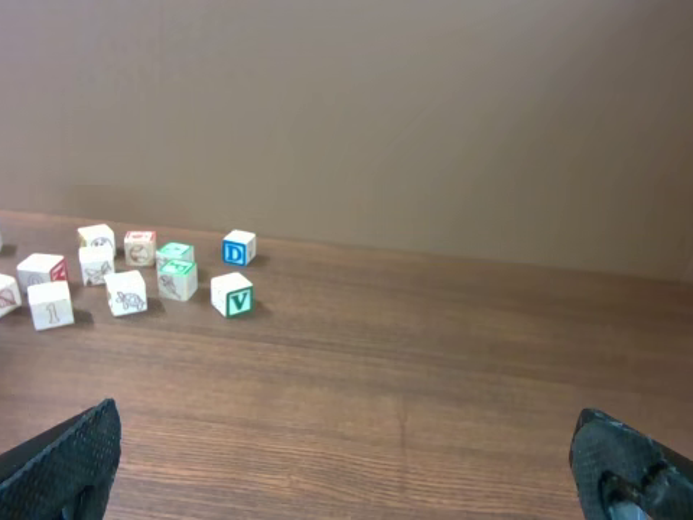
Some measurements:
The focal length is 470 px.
> A person stands across from the camera looking straight at it. To that person, is the pale cube seen at <48, 295> on the left or right side of the green-printed cube seen at <179, 269>?
right
> Someone behind the camera has a finger on the green-printed cube seen at <179, 269>. Should I tell them to slide it right or left to reach the pale cube seen at <48, 295>?
left
